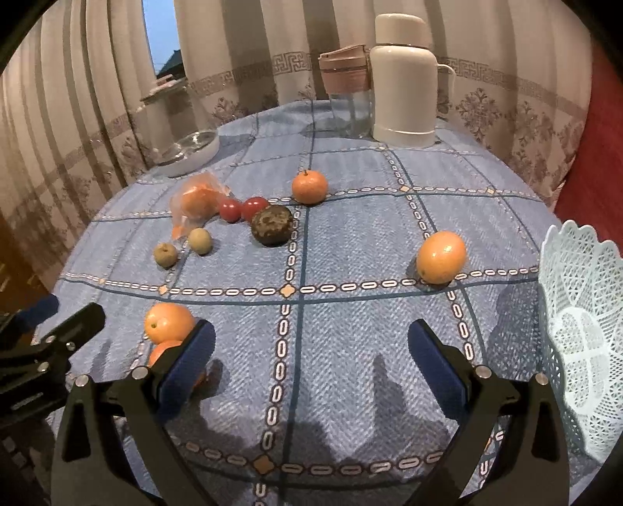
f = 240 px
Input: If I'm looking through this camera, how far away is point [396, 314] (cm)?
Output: 16cm
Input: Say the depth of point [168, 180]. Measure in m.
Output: 0.41m
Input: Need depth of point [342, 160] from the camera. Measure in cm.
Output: 33cm
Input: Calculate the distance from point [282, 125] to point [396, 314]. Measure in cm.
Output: 47cm
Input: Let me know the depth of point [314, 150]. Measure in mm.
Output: 372mm
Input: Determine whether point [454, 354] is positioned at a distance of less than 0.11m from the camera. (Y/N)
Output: Y
